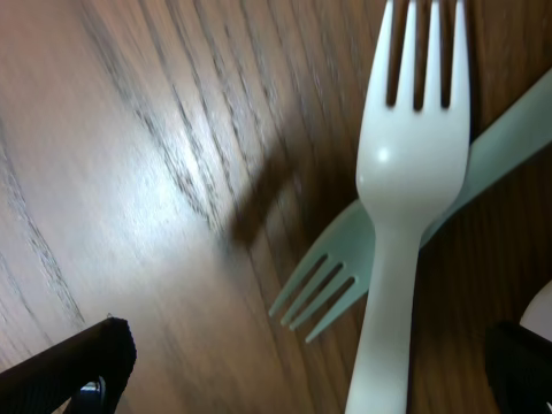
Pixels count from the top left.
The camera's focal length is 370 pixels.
**Question:** In this photo, does the paler fork @ x=329, y=270 lie less than 7 centimetres from the point the shot was taken from?
**Answer:** nope

**Question:** Relative to pixel x=477, y=83, how far back does pixel x=475, y=339 sit?
**Answer:** 2.7 centimetres

**Question:** Compare the depth of the white fork @ x=400, y=219 and pixel x=50, y=208. Which is farther?
**Answer:** pixel x=50, y=208

**Question:** Would you say pixel x=144, y=100 is behind pixel x=501, y=128, depth-wise, from the camera's view?
**Answer:** yep

**Question:** What distance is pixel x=459, y=23 from the camera at?
**Answer:** 8.6 centimetres

